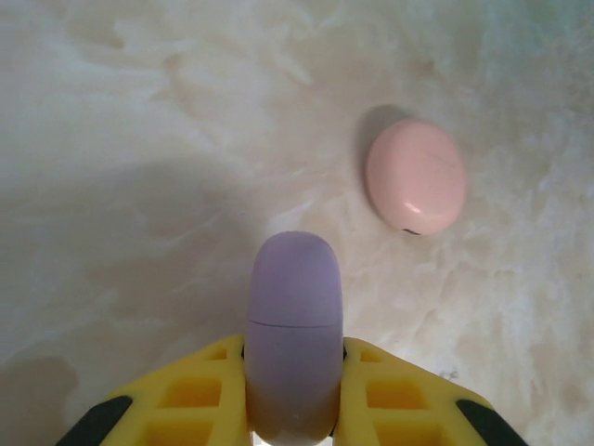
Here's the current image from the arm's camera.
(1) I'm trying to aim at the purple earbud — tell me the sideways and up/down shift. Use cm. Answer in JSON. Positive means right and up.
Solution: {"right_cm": 0.0, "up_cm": 2.3}
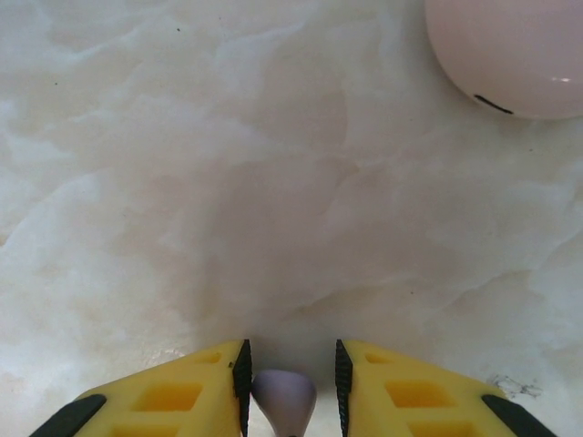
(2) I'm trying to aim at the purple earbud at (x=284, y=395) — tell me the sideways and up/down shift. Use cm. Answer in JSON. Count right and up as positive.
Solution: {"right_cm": -0.2, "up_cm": -0.7}
